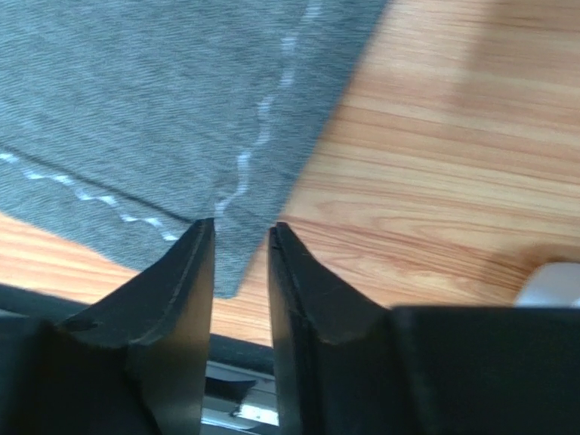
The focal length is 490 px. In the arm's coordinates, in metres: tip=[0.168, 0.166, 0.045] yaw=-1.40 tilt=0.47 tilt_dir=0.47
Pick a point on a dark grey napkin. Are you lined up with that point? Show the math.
Dark grey napkin: pixel (84, 58)
Where the gripper would land: (253, 183)
Offset right in the picture ≈ -0.059 m
Offset up in the picture ≈ 0.045 m
Picture right, in the arm's axes = (cos(yaw), sin(yaw)) = (cos(-1.40), sin(-1.40)) = (0.170, -0.985)
Picture up, in the arm's axes = (-sin(yaw), cos(yaw)) = (0.985, 0.170)
Move = offset right * picture right + offset up * picture up = -0.059 * (0.170, -0.985) + 0.045 * (0.985, 0.170) = (0.034, 0.066) m
Target = tip + move = (0.168, 0.166) + (0.034, 0.066) = (0.202, 0.232) m
Distance to move = sqrt(0.034^2 + 0.066^2) = 0.074 m
Lined up (within 0.02 m)? 0.074 >= 0.02, so no
